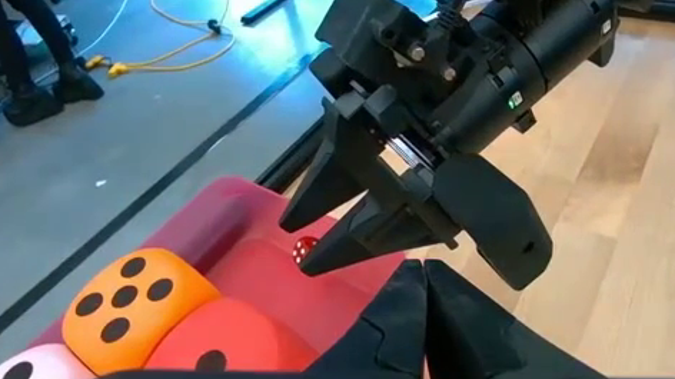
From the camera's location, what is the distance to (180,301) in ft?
0.927

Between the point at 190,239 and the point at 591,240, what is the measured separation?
12.31 inches

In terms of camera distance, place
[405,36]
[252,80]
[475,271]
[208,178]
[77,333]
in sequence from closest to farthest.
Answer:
[405,36] < [77,333] < [475,271] < [208,178] < [252,80]

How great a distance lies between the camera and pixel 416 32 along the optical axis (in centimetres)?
18.4

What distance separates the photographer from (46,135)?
2466 millimetres

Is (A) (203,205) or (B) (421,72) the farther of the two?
(A) (203,205)

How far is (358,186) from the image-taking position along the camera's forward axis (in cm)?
24.5

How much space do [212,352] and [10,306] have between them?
5.861 feet

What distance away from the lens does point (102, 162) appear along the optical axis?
220.1 centimetres

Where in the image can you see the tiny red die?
(301, 252)

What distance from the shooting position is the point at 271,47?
8.938 ft

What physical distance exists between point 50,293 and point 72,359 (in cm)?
164.2

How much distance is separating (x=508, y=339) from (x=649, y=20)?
0.649 metres

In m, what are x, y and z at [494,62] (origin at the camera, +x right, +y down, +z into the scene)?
(0.068, -0.055, 0.196)

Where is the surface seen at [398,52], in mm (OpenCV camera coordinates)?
(25, -56, 188)

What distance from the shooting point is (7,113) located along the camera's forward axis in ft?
8.678

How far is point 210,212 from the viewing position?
1.240ft
